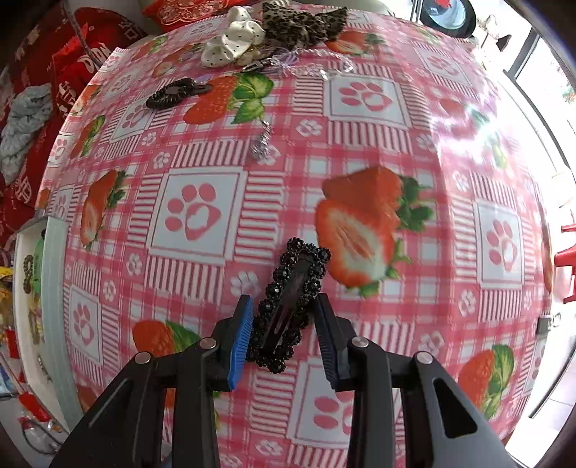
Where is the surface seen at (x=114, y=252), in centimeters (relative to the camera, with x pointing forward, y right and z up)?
(15.6, -14.9, -0.6)

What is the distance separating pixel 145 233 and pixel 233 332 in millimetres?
121

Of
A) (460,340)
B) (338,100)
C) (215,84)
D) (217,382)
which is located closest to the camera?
(217,382)

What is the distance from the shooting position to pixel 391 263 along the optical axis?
0.126 meters

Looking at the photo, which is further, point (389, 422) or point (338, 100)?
point (338, 100)

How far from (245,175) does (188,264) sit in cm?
7.5

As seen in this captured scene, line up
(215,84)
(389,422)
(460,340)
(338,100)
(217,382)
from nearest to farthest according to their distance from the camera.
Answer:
(389,422), (217,382), (460,340), (338,100), (215,84)

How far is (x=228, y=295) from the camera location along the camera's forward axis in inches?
5.38

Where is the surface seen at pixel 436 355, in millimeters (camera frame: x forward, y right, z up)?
(109, 104, -74)

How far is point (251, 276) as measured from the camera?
13.7cm

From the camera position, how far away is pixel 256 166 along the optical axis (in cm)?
15.2

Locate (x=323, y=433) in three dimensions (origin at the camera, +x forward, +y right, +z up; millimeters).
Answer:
(109, 28, -128)

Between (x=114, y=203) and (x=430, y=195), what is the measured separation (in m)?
0.270

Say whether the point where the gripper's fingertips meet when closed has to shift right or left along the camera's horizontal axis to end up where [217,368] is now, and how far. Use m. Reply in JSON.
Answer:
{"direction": "left", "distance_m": 0.024}

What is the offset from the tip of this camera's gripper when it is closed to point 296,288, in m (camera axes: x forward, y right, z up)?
(-0.010, 0.007, 0.013)

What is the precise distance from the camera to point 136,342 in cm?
13.8

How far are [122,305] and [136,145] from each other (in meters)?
0.159

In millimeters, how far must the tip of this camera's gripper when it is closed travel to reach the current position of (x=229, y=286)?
37

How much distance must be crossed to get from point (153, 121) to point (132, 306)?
0.617 ft

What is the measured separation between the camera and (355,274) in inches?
5.06

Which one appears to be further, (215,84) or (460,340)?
(215,84)

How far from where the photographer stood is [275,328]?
0.114 meters

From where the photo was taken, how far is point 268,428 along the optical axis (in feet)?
0.376

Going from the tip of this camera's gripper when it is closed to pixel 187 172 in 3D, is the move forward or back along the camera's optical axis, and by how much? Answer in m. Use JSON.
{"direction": "forward", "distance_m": 0.030}

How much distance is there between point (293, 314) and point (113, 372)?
0.603 ft

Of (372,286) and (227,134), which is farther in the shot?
(227,134)

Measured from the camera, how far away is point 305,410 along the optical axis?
11.5cm
